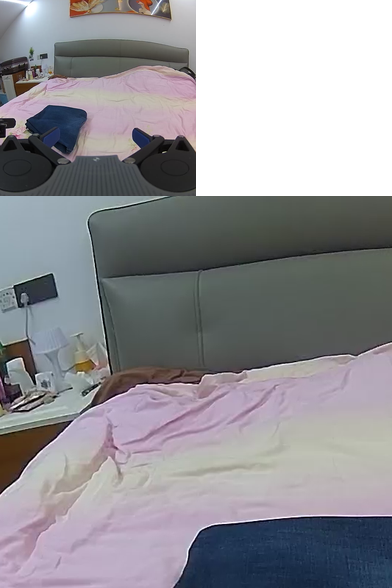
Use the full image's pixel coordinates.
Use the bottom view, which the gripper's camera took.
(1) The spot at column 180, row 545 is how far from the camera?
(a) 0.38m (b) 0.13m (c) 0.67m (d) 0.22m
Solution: c
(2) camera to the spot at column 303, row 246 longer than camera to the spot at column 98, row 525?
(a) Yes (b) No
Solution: a
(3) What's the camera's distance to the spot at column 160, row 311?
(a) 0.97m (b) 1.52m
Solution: b
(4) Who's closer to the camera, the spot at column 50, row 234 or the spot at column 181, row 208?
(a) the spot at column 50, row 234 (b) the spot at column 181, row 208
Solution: b
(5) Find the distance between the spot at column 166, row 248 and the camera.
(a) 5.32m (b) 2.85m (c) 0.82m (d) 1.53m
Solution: d
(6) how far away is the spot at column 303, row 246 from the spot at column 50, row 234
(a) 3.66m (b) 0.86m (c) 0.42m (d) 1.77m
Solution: b
